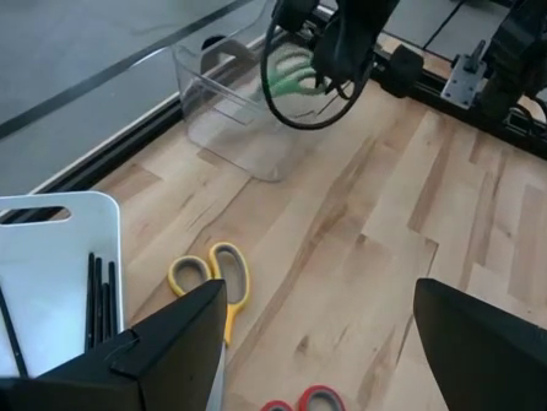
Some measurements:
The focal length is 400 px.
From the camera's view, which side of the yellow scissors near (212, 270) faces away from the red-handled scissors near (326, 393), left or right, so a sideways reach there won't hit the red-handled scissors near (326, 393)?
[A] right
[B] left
[B]
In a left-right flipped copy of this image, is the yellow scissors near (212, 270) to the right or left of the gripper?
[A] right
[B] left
[A]
